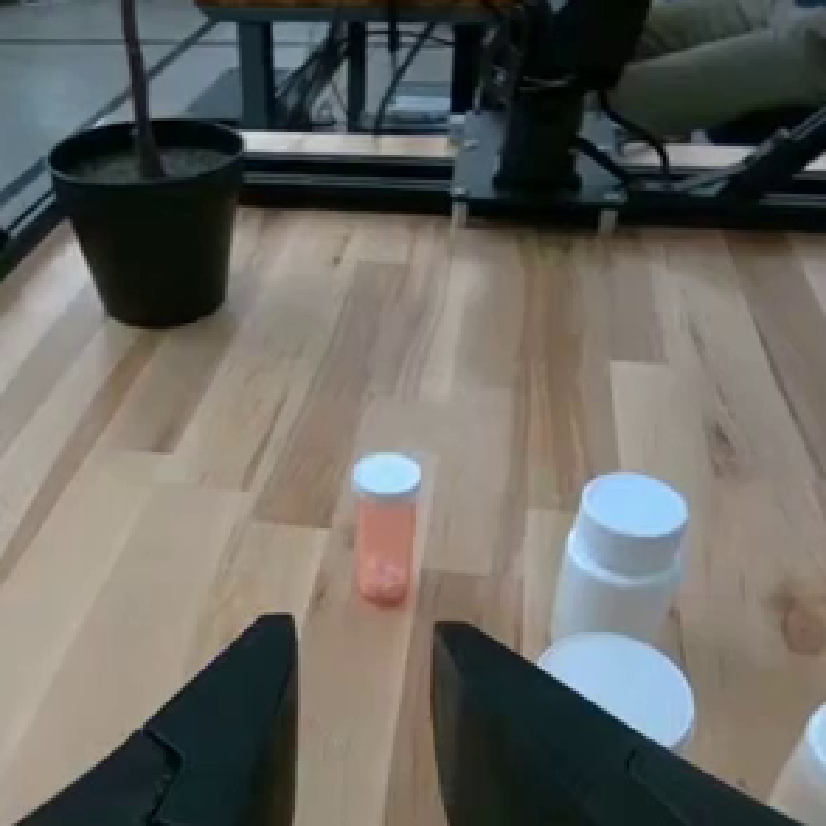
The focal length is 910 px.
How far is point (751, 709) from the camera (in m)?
0.331
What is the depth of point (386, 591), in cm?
37.5
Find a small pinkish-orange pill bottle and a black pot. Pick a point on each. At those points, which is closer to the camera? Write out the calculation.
Small pinkish-orange pill bottle: at (389, 476), depth: about 34.8 cm
Black pot: at (153, 223), depth: about 52.1 cm
Depths: 34.8 < 52.1
Closer to the camera: small pinkish-orange pill bottle
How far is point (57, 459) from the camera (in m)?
0.468
